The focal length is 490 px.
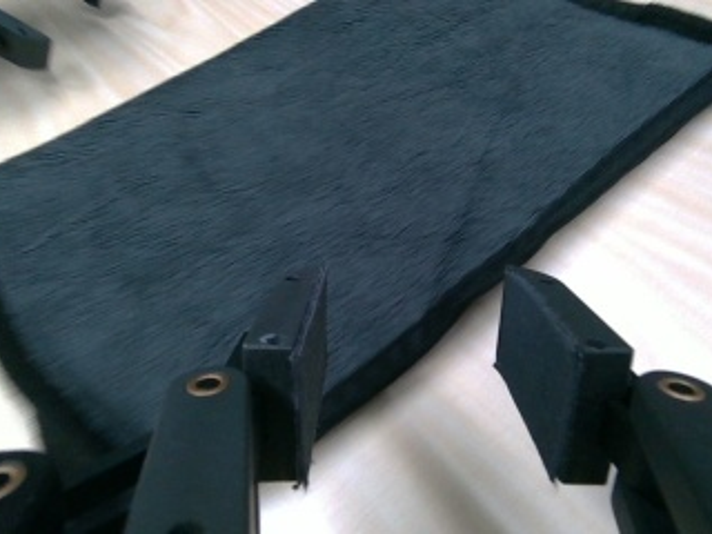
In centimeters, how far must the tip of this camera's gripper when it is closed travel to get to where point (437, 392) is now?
5.0

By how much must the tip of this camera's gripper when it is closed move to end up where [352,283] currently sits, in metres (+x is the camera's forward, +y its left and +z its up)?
(0.056, 0.012, 0.001)

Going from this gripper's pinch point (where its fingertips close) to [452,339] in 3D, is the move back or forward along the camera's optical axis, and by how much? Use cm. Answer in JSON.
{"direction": "forward", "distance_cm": 4.4}

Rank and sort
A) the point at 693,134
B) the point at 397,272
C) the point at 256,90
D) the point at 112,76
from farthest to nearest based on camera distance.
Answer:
the point at 112,76 > the point at 256,90 > the point at 693,134 > the point at 397,272

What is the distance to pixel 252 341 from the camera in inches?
2.86

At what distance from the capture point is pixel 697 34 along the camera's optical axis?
0.674ft

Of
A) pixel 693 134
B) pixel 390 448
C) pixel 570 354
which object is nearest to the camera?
pixel 570 354

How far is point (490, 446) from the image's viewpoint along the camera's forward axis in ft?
0.449

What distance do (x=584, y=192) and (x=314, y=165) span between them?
10.5cm

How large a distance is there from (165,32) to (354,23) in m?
0.123

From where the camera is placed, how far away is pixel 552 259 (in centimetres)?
16.7

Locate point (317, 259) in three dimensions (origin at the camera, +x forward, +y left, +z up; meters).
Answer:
(0.177, 0.014, 0.003)

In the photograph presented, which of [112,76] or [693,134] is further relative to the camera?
[112,76]

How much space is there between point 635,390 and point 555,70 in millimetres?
186

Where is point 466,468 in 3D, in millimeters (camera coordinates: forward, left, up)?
(135, -31, -57)

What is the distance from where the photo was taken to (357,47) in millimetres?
243

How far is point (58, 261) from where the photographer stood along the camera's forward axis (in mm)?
194

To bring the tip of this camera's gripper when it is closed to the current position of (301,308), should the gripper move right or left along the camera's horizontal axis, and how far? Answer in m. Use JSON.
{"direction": "left", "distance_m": 0.020}

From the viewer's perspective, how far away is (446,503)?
13.0 centimetres

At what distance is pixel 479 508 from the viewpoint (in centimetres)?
12.9

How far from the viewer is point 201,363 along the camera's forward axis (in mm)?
160

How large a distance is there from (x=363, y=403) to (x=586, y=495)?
0.065 metres

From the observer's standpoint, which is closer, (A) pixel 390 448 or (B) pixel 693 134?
(A) pixel 390 448

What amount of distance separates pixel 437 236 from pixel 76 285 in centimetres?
13.7

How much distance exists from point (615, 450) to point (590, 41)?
0.693ft

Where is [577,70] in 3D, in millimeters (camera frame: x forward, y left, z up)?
(209, -97, 87)

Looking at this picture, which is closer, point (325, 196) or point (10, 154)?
point (325, 196)
